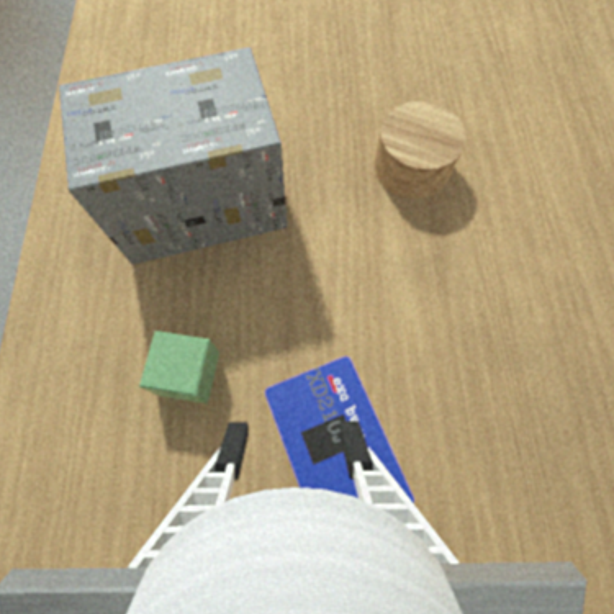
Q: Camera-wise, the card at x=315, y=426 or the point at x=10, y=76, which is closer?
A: The card at x=315, y=426.
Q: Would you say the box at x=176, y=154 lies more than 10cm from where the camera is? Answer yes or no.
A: Yes.
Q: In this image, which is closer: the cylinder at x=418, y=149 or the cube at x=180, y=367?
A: The cube.
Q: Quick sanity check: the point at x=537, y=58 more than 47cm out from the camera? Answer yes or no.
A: No.
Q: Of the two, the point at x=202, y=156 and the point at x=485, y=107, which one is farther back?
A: The point at x=485, y=107.
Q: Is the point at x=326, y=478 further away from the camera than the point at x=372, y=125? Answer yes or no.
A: No.
